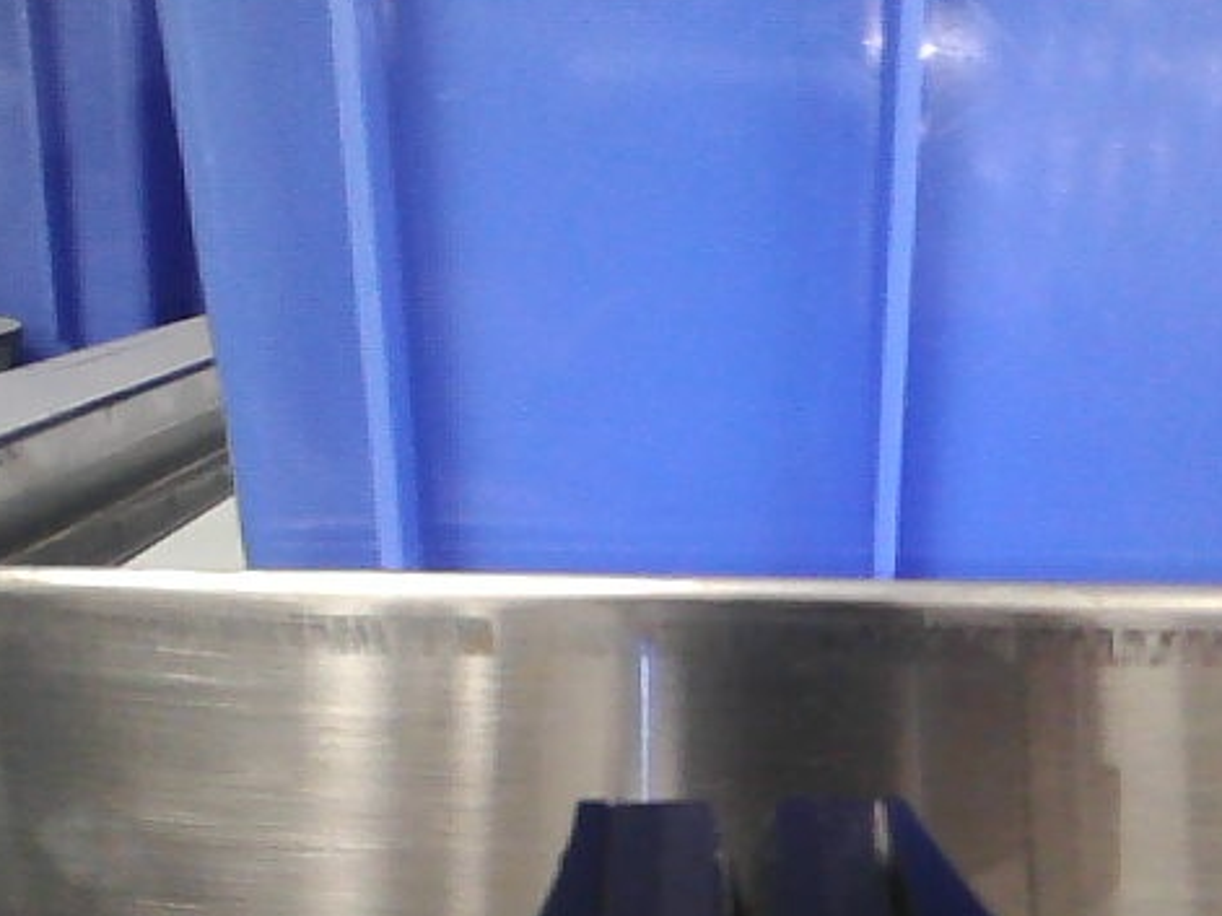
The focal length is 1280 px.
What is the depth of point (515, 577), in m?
0.195
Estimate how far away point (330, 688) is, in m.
0.193
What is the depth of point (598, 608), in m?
0.194
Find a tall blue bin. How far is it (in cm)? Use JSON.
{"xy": [540, 219], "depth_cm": 18.8}
